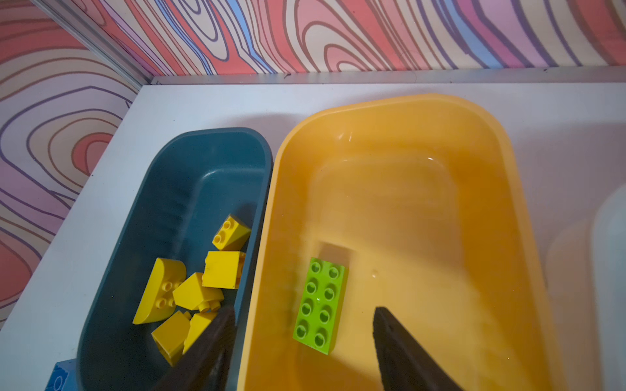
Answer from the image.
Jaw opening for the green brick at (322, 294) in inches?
1.3 in
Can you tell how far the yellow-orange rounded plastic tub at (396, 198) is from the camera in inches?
8.2 in
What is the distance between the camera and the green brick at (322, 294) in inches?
7.1 in
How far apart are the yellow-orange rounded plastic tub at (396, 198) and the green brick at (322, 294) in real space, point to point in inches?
4.2 in
